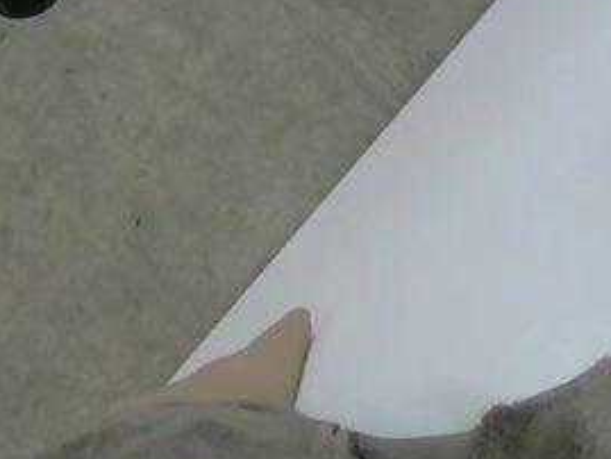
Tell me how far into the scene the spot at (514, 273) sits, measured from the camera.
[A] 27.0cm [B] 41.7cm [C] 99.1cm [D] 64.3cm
[B] 41.7cm
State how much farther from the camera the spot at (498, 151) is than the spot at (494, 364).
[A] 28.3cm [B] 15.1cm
[B] 15.1cm
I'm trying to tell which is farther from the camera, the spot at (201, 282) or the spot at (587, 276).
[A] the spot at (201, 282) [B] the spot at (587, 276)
[A] the spot at (201, 282)
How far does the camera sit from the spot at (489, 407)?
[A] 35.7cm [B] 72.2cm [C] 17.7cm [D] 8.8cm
[A] 35.7cm
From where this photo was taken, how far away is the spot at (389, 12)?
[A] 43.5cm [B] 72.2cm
[B] 72.2cm
